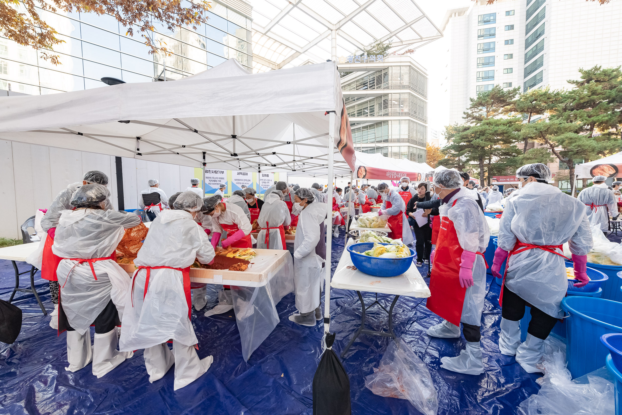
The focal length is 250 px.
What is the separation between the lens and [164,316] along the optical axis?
2246mm

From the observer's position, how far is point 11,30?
5.94m

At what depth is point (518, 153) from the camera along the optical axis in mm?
20016

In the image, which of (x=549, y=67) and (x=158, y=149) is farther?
(x=549, y=67)

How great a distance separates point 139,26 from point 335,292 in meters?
9.52

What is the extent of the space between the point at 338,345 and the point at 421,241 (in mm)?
3666

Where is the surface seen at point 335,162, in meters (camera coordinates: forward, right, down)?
(6.61, 0.63, -1.17)

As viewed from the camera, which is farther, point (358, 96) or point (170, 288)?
point (358, 96)

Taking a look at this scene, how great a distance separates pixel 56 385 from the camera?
93.7 inches

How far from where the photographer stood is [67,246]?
2.28 metres

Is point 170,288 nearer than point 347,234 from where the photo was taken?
Yes

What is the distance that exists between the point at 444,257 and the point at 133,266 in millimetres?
3396

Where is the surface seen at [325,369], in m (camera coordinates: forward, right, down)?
(1.85, 0.11, 1.19)

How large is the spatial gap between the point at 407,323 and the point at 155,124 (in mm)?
4178

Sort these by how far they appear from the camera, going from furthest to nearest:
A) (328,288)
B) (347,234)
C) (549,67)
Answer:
1. (549,67)
2. (347,234)
3. (328,288)

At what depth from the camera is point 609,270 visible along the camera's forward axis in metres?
3.12

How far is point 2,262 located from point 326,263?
8.14 meters

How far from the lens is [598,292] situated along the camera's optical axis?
2.52 m

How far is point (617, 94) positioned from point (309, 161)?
21.3m

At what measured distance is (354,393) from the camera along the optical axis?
2268 millimetres

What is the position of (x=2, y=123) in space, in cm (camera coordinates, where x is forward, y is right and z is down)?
(225, -277, -76)

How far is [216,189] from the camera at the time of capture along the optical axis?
1041 cm

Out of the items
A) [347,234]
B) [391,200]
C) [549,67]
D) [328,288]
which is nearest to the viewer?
[328,288]
